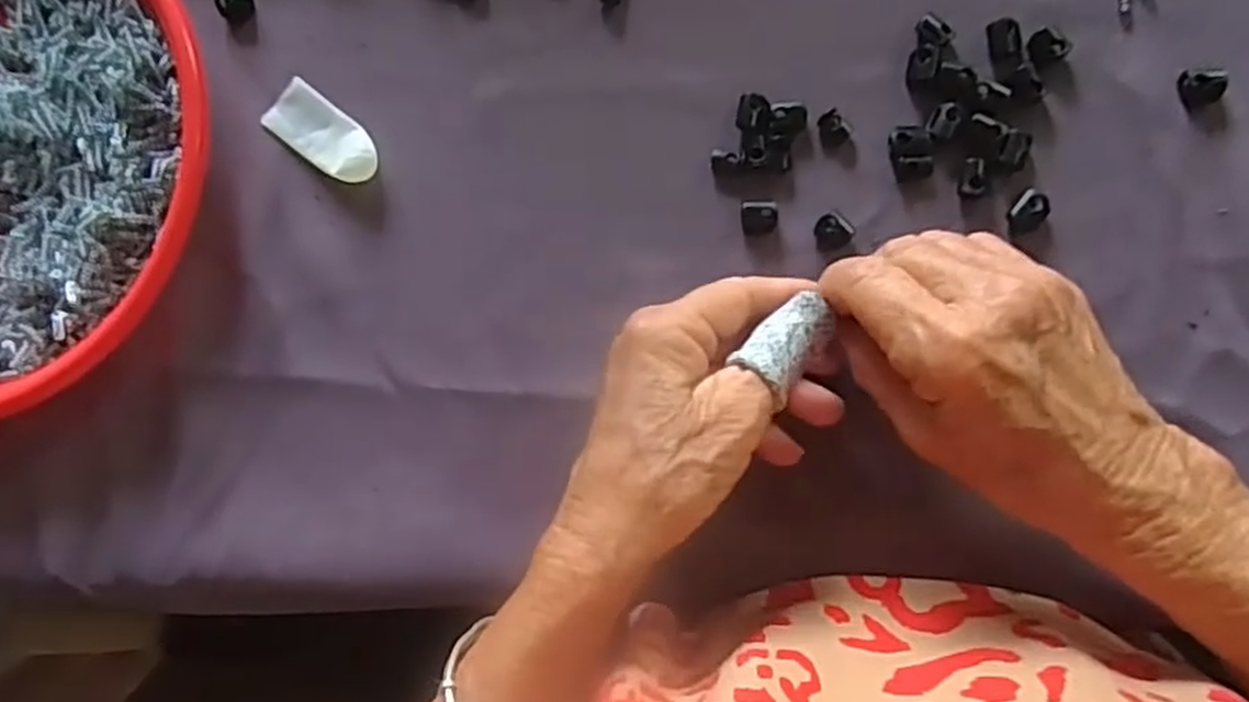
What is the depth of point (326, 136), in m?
0.354
